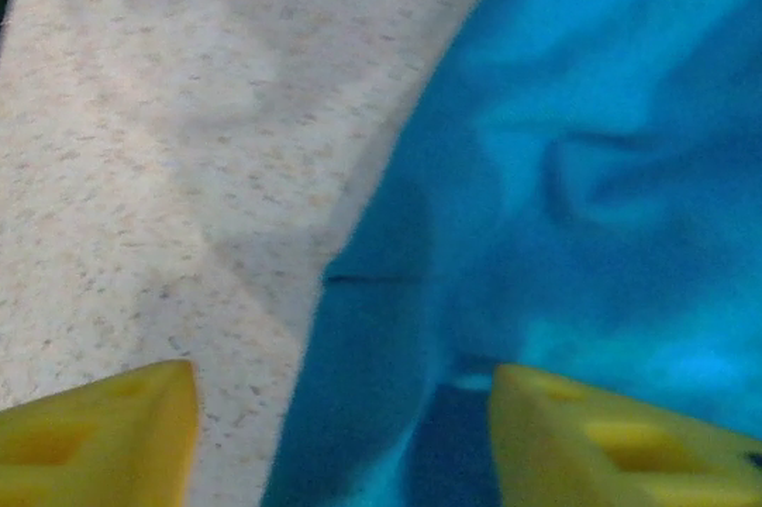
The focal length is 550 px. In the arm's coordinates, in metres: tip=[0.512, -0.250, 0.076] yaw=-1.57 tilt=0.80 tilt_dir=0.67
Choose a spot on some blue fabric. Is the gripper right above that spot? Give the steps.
Blue fabric: pixel (573, 217)
Spot straight below the gripper: (435, 359)
Error right in the image ≈ 0.030 m
Error up in the image ≈ 0.032 m
Image right, in the arm's axes = (cos(yaw), sin(yaw)) = (cos(-1.57), sin(-1.57)) = (0.001, -1.000)
Image up, in the arm's axes = (-sin(yaw), cos(yaw)) = (1.000, 0.001)
Move = error right × image right + error up × image up = 0.030 × (0.001, -1.000) + 0.032 × (1.000, 0.001) = (0.032, -0.030) m
Target = tip + move = (0.512, -0.250) + (0.032, -0.030) = (0.544, -0.280) m
Distance to move = √(0.032² + (-0.030)²) = 0.044 m
Lined up (within 0.02 m)? 0.044 ≥ 0.02, so no
